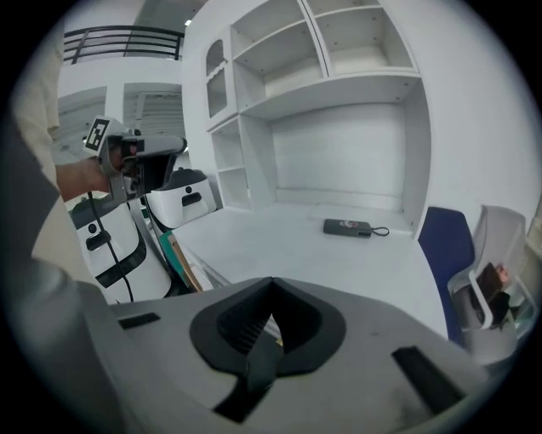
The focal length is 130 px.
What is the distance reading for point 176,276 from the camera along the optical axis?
38.39 inches

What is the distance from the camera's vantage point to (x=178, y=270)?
799mm

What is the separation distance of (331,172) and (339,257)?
45.5 centimetres

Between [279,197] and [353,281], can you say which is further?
[279,197]

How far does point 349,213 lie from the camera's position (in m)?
0.519

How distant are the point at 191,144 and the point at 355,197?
1.764m

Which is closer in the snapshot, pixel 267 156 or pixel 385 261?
pixel 385 261

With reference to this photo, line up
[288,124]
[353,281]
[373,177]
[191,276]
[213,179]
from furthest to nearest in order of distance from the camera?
[213,179] → [191,276] → [288,124] → [373,177] → [353,281]

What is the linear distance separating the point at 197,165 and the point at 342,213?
5.204 feet

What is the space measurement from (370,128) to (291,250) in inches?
24.14

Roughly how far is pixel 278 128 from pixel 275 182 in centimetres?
33.4

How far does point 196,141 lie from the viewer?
121.3 centimetres

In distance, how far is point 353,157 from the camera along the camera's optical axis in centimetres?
50.1

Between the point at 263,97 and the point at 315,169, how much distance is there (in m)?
0.533

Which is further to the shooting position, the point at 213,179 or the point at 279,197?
the point at 213,179

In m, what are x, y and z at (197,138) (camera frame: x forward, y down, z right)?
(1.168, -0.872, -0.815)

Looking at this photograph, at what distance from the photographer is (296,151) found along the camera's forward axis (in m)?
0.658

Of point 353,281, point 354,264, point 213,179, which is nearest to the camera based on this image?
point 353,281

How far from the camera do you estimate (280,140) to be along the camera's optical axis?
68.7 centimetres

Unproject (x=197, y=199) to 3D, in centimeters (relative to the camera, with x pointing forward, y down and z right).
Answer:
(96.6, -14.2, -60.4)

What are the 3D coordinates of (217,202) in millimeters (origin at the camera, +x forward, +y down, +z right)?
(1331, -162, -587)

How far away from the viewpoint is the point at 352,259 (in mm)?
299

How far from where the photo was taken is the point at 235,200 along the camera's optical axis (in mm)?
903
